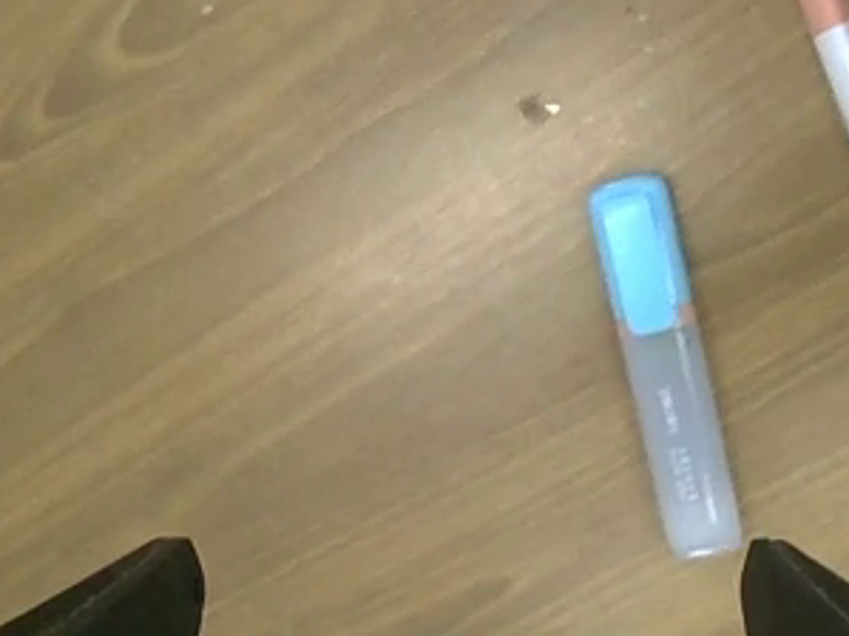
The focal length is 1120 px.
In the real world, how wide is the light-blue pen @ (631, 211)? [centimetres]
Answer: 2.3
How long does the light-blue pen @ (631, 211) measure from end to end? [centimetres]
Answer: 11.5
